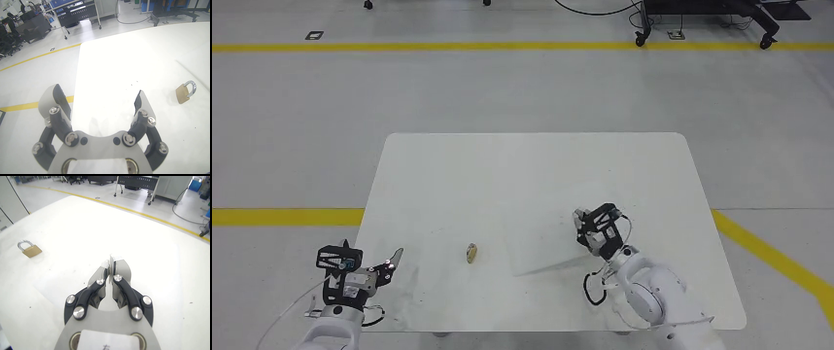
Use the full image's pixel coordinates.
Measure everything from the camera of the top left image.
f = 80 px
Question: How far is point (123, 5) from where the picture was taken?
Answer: 328.9cm

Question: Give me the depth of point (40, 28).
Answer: 313.3cm

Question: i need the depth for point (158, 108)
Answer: 20.8cm

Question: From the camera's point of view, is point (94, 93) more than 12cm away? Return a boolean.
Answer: True

